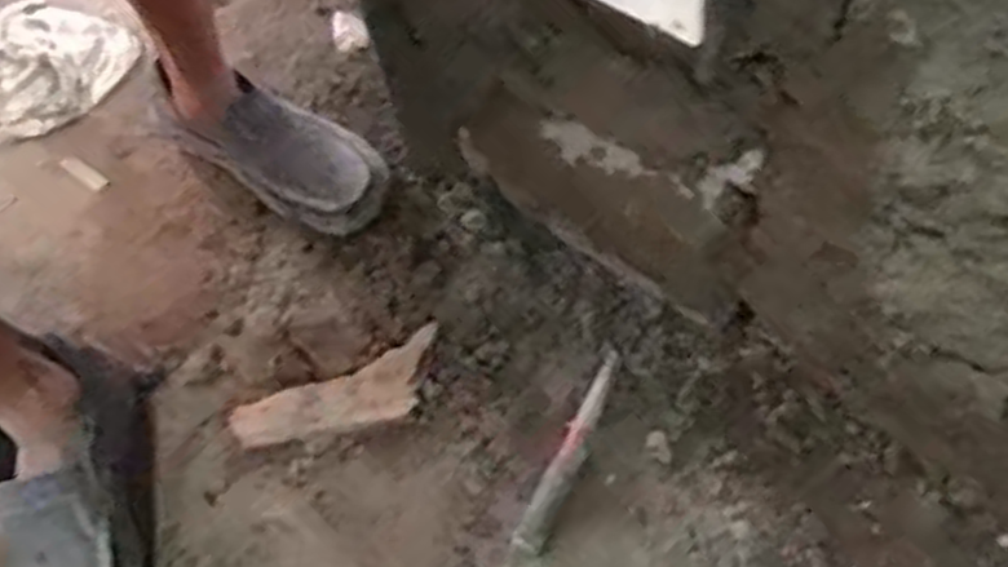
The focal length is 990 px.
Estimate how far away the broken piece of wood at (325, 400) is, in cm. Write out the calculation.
Opposite edges: (228, 425), (437, 334)
Physical size ≈ 18.2 cm
Size in pixels = √((437 - 228)² + (425 - 334)²) = 228 px
Distance = focal length · physical size / size in pixels = 990 · 18.2 / 228 = 79.0 cm
